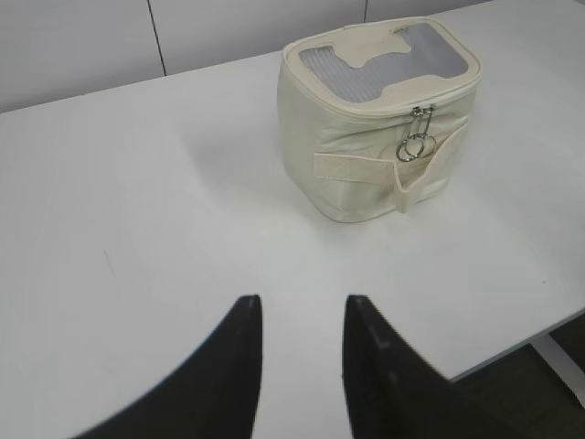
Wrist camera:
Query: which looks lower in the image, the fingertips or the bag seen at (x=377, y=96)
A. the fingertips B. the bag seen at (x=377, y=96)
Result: A
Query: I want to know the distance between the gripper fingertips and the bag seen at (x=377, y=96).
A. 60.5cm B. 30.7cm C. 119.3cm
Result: B
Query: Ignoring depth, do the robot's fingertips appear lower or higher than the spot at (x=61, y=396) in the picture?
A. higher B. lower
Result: A
